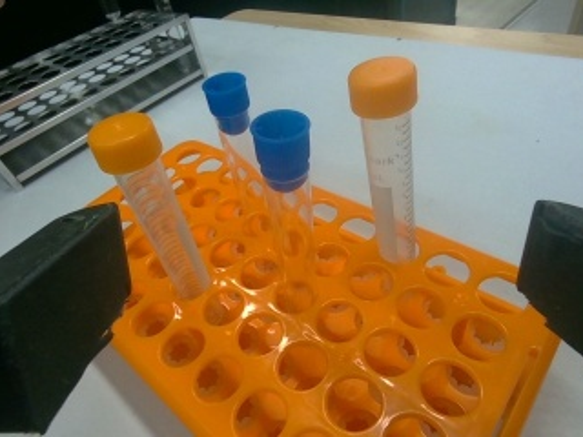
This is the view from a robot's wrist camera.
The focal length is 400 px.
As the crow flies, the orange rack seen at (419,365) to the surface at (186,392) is 8 centimeters.
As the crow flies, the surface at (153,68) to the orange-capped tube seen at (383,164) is 37 centimeters.
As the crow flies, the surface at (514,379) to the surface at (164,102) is 43 centimeters.
